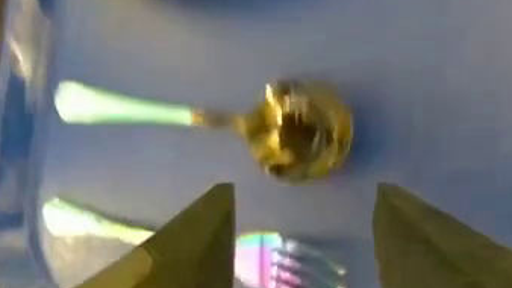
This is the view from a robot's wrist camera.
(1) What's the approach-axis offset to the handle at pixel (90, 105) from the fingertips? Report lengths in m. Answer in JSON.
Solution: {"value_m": 0.178}
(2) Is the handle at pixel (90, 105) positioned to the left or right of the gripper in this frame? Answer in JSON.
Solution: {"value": "left"}
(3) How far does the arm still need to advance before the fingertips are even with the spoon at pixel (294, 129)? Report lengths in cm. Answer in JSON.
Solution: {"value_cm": 8.4}
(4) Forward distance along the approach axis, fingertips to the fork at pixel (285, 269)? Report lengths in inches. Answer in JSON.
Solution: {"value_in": 3.3}
